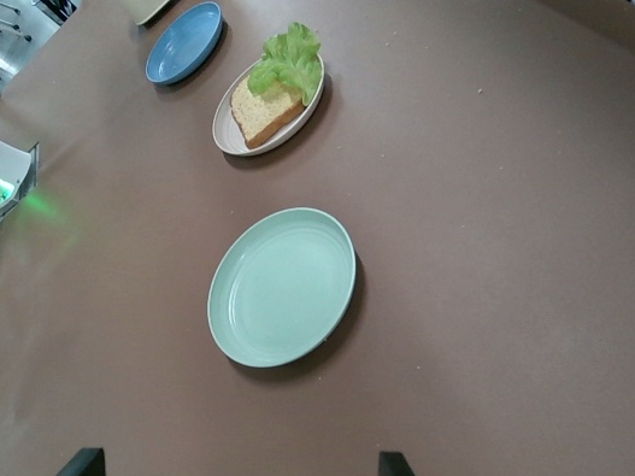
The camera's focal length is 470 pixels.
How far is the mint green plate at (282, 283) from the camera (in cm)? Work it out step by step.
Actual size ≈ 19.7 cm
Edges: (221, 349), (343, 227)
Size in the image = √((343 - 221)² + (349 - 227)²) = 173 px
Distance from the camera = focal length · actual size / size in the image = 470 · 19.7 / 173 = 53.5 cm
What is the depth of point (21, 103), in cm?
145.9
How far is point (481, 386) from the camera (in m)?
0.395
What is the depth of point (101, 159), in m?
0.977
